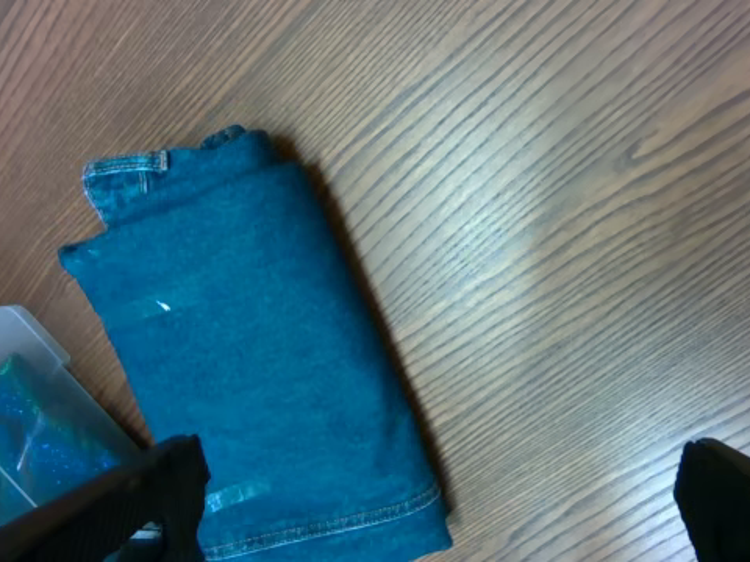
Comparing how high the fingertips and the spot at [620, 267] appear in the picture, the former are lower.
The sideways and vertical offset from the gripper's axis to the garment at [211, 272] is 0.142 m to the left and 0.054 m down.
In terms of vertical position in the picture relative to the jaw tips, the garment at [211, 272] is further up.
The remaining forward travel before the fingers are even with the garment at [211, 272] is 0.211 m.
